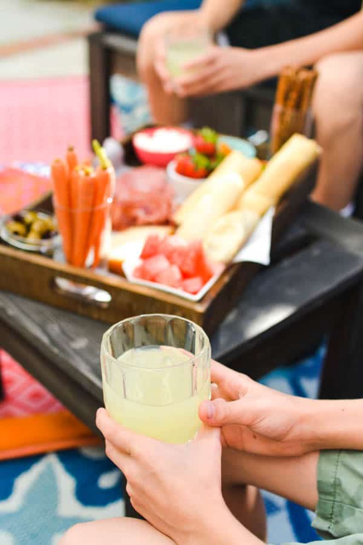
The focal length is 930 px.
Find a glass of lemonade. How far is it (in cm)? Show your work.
Pixel: (156, 375)
Edge pixels: (144, 314), (169, 441)
Size in pixels = sqrt((169 - 144)**2 + (441 - 314)**2) = 129 px
Physical size ~ 11.0 cm
Depth = focal length * physical size / size in pixels = 930 * 11.0 / 129 = 79.3 cm
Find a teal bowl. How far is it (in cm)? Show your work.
Pixel: (239, 145)
Edge pixels: (219, 137), (256, 153)
Size in pixels = sqrt((256 - 219)**2 + (153 - 137)**2) = 40 px
Physical size ~ 5.7 cm
Depth = focal length * physical size / size in pixels = 930 * 5.7 / 40 = 132.5 cm
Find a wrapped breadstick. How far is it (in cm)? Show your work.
Pixel: (218, 175)
Edge pixels: (173, 218), (256, 158)
Size in pixels = sqrt((256 - 173)**2 + (218 - 158)**2) = 102 px
Physical size ~ 12.9 cm
Depth = focal length * physical size / size in pixels = 930 * 12.9 / 102 = 117.6 cm
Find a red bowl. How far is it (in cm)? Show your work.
Pixel: (160, 154)
Edge pixels: (135, 153), (192, 140)
Size in pixels = sqrt((192 - 135)**2 + (153 - 140)**2) = 58 px
Physical size ~ 8.0 cm
Depth = focal length * physical size / size in pixels = 930 * 8.0 / 58 = 128.3 cm
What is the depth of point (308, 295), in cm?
103.1
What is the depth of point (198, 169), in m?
1.204
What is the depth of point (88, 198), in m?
0.987
